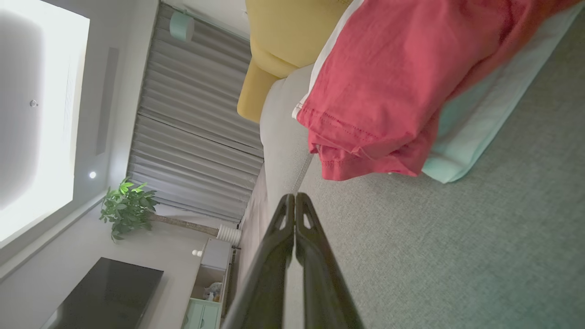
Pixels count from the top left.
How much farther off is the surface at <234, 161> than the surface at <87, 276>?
about 5 feet

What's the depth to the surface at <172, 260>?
about 10 feet

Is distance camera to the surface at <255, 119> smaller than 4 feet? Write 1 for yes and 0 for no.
0

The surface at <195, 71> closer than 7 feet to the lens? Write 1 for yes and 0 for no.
0

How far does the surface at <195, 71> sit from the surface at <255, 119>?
about 4 feet

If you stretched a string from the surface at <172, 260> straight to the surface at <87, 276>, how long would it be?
about 3 feet

